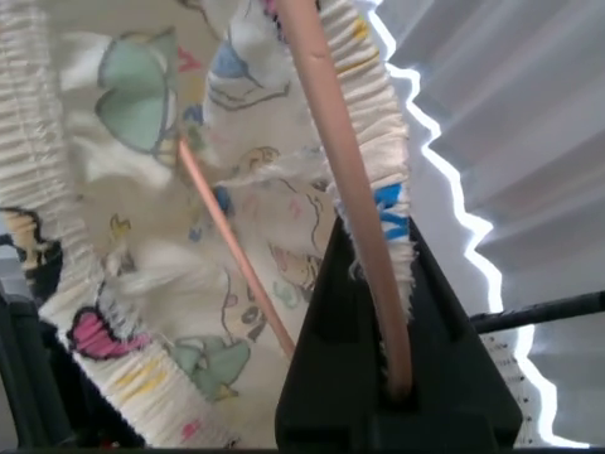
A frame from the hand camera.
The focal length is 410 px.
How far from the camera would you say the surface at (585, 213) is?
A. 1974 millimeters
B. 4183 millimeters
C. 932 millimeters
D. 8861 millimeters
C
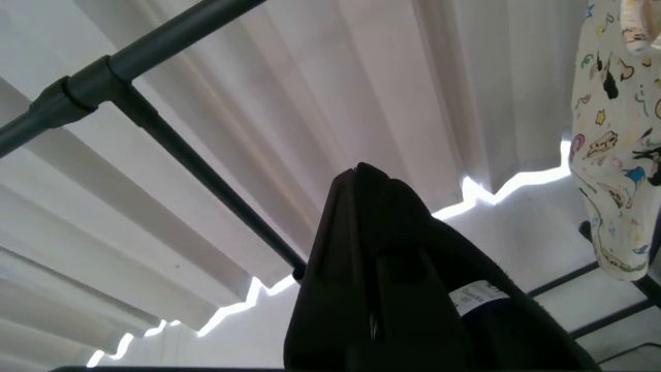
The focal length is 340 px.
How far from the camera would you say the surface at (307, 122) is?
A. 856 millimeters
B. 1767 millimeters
A
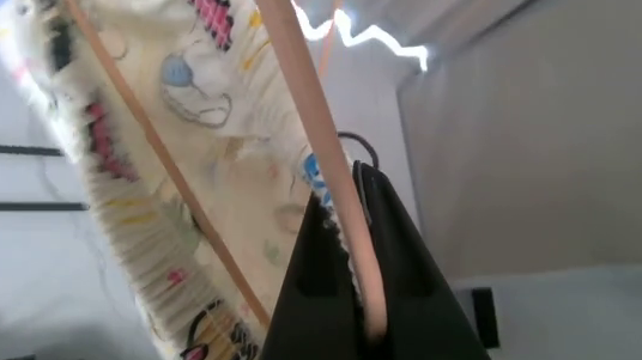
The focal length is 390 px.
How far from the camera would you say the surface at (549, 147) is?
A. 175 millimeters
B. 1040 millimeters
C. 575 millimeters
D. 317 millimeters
B
